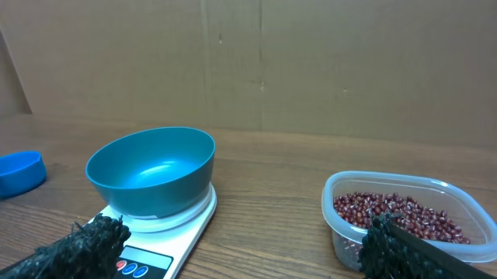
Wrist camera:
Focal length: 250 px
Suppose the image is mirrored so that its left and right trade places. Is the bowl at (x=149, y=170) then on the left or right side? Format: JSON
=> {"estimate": "right"}
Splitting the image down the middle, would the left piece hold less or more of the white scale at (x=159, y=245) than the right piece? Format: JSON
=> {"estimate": "more"}
